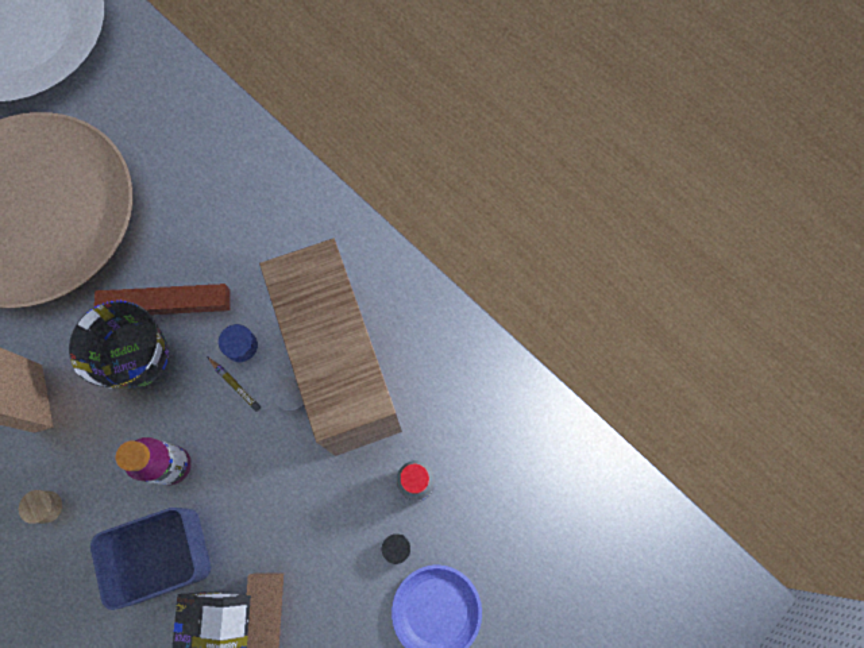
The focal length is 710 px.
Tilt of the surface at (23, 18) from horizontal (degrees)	0
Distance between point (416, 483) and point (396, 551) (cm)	9.6
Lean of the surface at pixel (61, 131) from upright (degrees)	66
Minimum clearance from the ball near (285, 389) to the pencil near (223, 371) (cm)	2.2
